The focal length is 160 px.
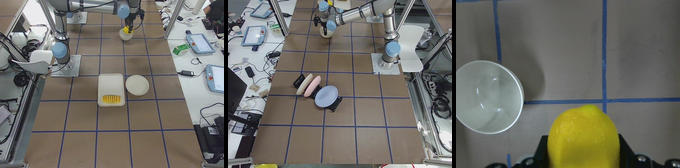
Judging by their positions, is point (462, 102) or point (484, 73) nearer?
point (462, 102)

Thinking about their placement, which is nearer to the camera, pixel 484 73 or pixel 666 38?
pixel 666 38

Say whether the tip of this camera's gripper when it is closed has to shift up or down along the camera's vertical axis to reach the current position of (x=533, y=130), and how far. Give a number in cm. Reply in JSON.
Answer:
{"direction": "down", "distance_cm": 6.1}

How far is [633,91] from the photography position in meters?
0.387

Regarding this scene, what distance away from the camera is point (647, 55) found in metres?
0.372

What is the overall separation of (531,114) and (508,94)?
7.5cm

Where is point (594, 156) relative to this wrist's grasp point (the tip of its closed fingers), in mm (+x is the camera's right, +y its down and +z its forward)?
(9, 1, -27)

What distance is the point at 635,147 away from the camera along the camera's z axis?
1.351 feet

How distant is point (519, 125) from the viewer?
41.1 centimetres

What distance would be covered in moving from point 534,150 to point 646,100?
12.00 inches

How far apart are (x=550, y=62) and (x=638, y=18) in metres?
0.220

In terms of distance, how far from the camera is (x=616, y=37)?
1.205 feet

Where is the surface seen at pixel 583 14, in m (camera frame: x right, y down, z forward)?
(0.032, -0.154, 0.361)

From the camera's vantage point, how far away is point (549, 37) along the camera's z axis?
37.1cm

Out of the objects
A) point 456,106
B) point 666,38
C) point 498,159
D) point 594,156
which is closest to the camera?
point 594,156

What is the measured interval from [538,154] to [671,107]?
383mm

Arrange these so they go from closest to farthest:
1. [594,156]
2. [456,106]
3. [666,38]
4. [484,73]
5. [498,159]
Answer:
[594,156], [456,106], [666,38], [484,73], [498,159]

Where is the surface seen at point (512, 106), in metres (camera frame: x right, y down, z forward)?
(-0.139, 0.055, 0.403)

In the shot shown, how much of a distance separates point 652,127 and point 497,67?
15.86 inches

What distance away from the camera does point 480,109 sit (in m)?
0.390

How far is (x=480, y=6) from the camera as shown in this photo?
0.363m

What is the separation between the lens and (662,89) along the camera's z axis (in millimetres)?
385

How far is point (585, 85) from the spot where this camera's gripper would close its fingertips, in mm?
236

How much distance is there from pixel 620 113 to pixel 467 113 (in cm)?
35.0

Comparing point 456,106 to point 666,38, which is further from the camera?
point 666,38

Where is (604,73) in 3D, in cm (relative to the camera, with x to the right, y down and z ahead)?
(8.3, -2.5, 38.2)

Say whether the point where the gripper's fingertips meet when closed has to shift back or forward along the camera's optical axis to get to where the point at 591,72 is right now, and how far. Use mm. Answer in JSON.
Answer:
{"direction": "forward", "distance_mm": 222}
